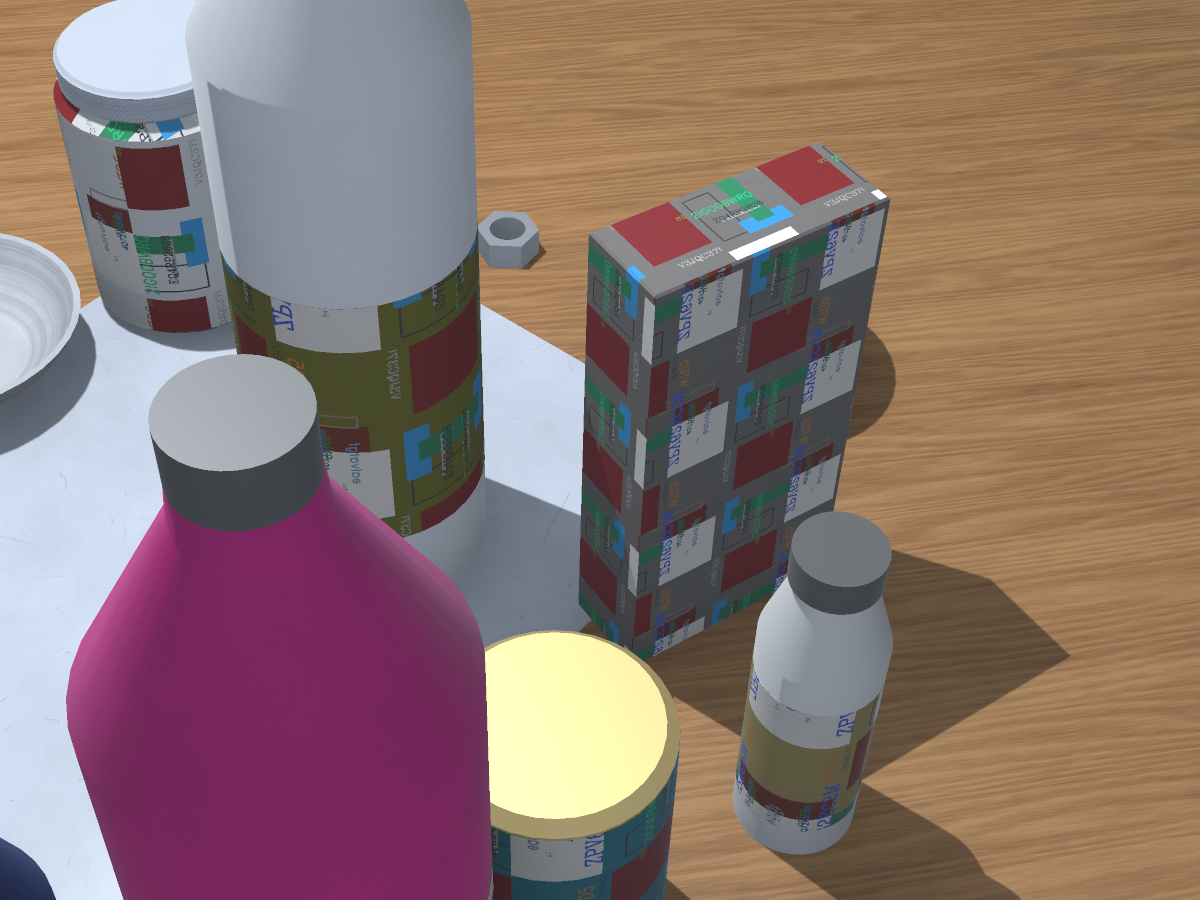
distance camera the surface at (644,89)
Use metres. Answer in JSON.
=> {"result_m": 0.930}
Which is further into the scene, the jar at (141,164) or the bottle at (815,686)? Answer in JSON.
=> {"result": "jar"}
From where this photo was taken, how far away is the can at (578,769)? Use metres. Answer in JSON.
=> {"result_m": 0.504}
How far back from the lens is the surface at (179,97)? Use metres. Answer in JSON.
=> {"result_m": 0.700}
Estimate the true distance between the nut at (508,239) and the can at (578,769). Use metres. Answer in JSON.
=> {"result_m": 0.390}
